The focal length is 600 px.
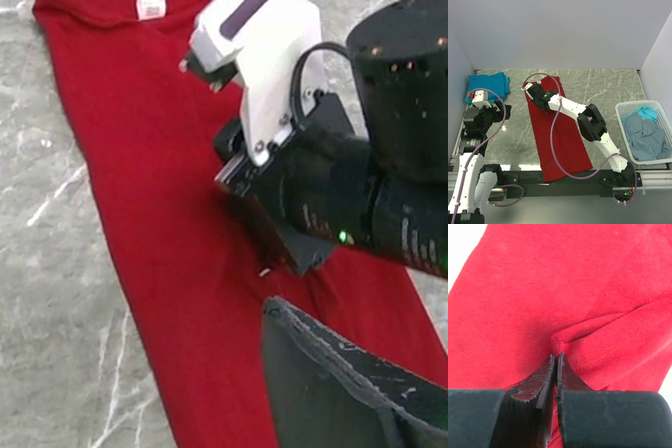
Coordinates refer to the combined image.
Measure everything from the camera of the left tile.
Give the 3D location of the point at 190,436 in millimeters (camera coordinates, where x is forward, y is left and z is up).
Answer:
(373, 21, -133)

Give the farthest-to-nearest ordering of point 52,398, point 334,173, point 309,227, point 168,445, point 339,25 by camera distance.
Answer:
point 339,25, point 168,445, point 52,398, point 309,227, point 334,173

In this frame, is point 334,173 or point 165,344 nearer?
point 334,173

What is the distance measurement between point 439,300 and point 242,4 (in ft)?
1.164

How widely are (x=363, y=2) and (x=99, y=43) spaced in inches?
13.17

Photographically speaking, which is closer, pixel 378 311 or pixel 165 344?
pixel 165 344

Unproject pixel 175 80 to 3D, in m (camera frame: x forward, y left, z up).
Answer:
(0.481, 0.040, 0.115)

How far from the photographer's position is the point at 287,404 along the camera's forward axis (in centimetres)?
12.4

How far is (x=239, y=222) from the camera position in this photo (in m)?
0.450

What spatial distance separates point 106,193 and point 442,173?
0.786ft

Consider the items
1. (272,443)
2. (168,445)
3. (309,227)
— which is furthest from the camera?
(272,443)

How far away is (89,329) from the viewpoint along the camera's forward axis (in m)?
0.374

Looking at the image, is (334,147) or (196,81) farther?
(196,81)

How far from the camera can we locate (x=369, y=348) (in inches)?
18.45

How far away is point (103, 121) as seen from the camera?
43.6 cm

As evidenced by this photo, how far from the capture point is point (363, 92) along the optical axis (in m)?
0.236

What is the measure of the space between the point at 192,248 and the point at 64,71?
0.163 m

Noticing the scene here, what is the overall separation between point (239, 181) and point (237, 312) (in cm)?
13.8

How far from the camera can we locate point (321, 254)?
358 millimetres

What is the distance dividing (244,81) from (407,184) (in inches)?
3.37

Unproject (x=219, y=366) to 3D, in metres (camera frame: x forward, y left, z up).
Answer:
(0.399, 0.004, -0.094)

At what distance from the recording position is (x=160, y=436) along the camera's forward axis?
0.367 m

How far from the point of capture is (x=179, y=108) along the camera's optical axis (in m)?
0.473
